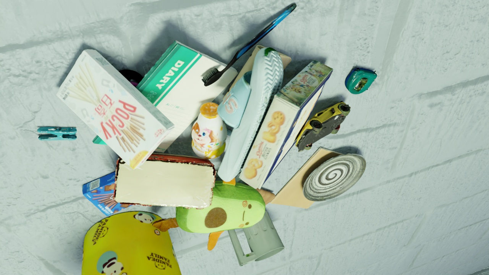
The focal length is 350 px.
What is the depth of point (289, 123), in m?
0.588
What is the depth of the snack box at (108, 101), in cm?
49.0
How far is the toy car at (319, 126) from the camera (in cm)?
69.8
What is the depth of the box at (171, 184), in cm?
61.5
